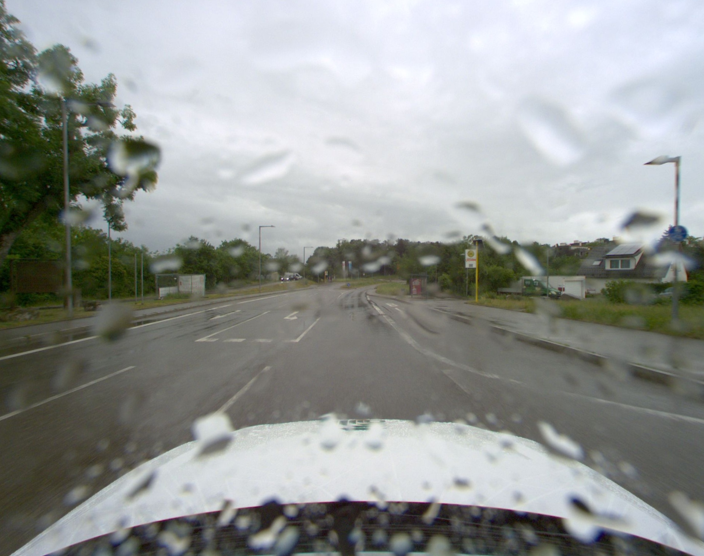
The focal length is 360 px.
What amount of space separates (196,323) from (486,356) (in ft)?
32.7

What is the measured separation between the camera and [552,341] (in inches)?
322

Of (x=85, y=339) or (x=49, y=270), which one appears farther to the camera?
(x=49, y=270)

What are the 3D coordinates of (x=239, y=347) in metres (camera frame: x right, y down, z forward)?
(-2.51, 1.55, 7.95)

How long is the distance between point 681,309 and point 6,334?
1796 centimetres

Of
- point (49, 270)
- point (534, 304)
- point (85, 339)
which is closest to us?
point (85, 339)

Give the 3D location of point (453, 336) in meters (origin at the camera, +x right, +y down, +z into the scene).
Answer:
(2.69, 1.54, 9.47)

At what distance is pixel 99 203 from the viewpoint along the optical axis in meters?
18.3

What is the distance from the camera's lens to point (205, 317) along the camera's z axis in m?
14.7

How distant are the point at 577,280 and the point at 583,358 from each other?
40.3 m

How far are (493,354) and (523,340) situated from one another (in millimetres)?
2085

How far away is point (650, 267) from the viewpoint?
4423 cm

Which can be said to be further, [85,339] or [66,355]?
[85,339]

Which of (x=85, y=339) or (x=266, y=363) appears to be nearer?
(x=266, y=363)

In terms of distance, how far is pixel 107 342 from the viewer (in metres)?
8.74

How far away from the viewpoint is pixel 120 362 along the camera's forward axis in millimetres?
6555

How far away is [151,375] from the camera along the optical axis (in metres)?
5.66

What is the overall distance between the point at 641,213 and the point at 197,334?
12.6 metres

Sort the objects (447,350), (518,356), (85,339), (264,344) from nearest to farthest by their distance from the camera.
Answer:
(518,356)
(447,350)
(264,344)
(85,339)

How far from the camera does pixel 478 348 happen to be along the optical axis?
25.3 feet

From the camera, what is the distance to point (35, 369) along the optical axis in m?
5.97

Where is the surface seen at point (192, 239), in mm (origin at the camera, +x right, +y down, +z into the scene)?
(-19998, -4761, 44937)

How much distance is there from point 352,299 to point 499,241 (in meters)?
29.5
